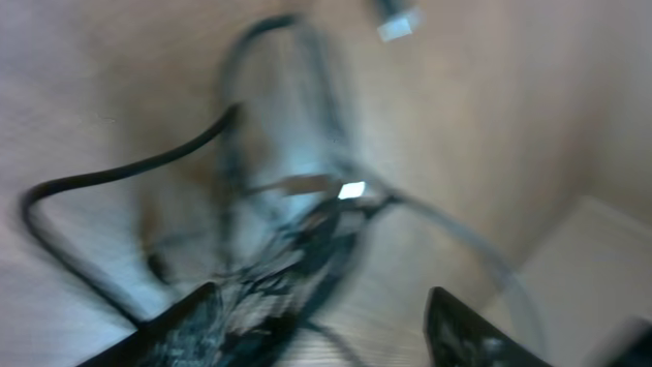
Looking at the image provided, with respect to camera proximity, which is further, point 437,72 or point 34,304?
point 437,72

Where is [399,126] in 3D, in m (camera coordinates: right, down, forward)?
(0.053, -0.041, 0.243)

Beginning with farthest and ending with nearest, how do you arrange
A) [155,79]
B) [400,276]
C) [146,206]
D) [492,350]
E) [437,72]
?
1. [400,276]
2. [437,72]
3. [146,206]
4. [155,79]
5. [492,350]

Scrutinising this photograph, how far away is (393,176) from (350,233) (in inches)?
2.28

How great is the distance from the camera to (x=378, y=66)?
0.201 meters

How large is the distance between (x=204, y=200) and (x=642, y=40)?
0.603m

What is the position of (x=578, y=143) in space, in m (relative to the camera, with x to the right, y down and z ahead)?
(0.425, -0.068, 0.555)

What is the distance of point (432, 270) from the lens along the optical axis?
1.461 ft

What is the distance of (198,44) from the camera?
0.137 meters

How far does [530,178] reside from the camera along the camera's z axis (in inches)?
19.56

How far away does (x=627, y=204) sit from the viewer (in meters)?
0.747

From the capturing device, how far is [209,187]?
17.5 centimetres

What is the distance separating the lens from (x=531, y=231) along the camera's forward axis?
26.95 inches

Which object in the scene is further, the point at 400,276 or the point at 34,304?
the point at 400,276

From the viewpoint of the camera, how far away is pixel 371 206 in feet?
0.904

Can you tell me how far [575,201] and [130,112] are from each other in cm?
96.2

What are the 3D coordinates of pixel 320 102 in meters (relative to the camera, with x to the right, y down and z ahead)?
(-0.003, -0.045, 0.189)

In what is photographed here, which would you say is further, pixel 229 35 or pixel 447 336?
pixel 229 35

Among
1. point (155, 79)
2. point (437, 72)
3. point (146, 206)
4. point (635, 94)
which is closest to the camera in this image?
point (155, 79)

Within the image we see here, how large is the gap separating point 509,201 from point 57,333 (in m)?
0.523

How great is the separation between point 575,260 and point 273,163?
892 mm

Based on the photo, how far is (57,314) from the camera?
0.161 meters

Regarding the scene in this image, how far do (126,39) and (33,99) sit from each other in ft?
0.122
